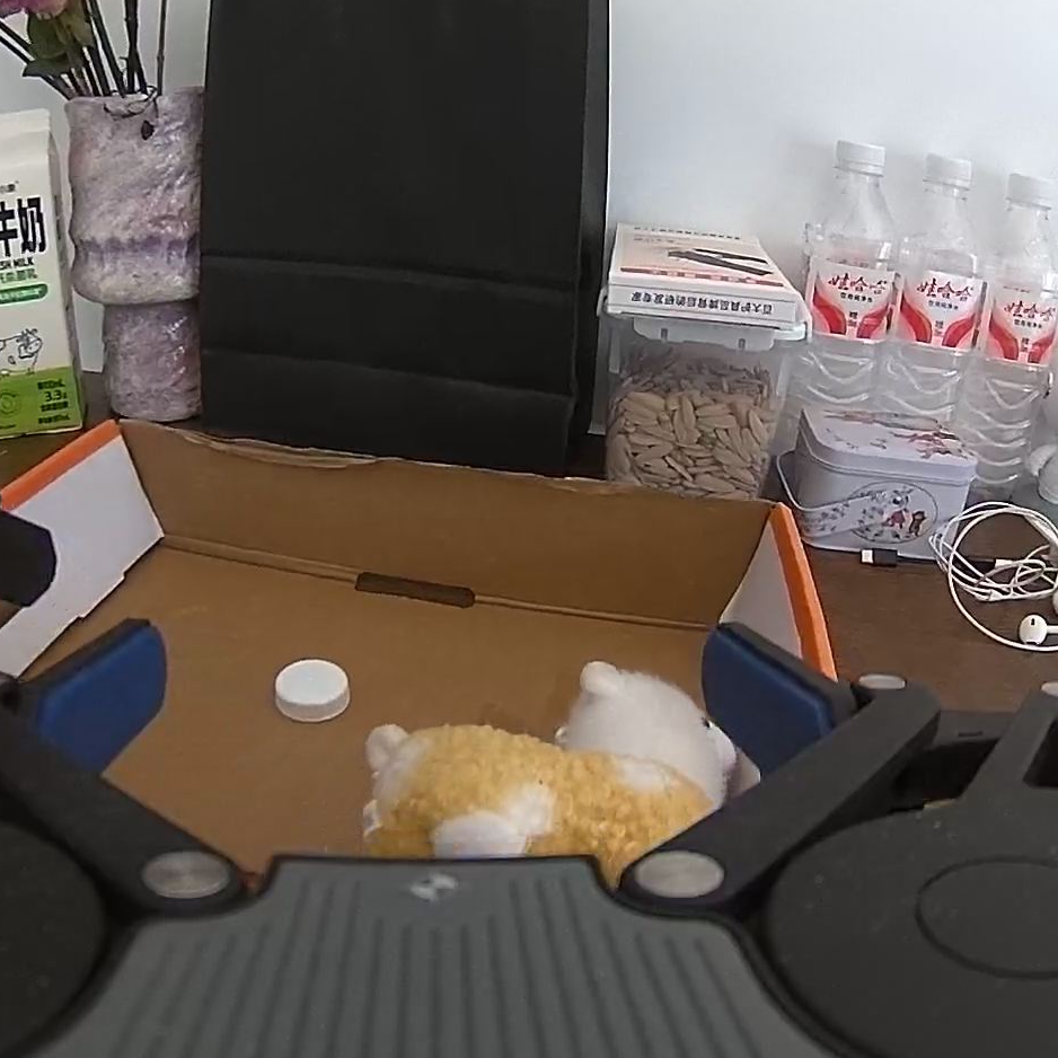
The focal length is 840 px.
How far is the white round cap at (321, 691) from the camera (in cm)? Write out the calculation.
Physical size ≈ 3.0 cm
Edge pixels: (274, 691), (350, 691)
Size in pixels = 350 - 274 = 76 px
Distance from the camera = focal length × physical size / size in pixels = 840 × 3.0 / 76 = 33.2 cm
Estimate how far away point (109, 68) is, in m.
0.526
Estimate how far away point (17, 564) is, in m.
0.158
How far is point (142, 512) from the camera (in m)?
0.419
